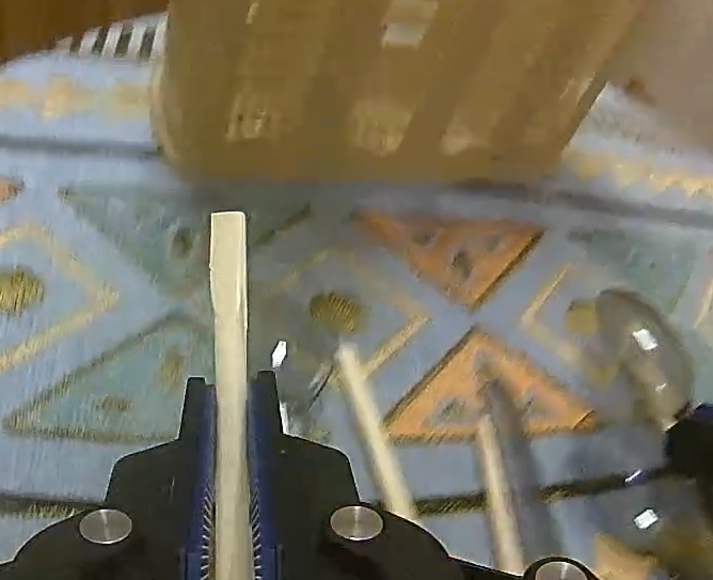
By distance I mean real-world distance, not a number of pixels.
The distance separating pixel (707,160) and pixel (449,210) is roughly 223 mm.
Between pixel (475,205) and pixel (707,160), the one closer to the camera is pixel (475,205).
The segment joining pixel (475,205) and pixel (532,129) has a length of 41 mm.
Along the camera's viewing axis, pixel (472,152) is 259 mm out.
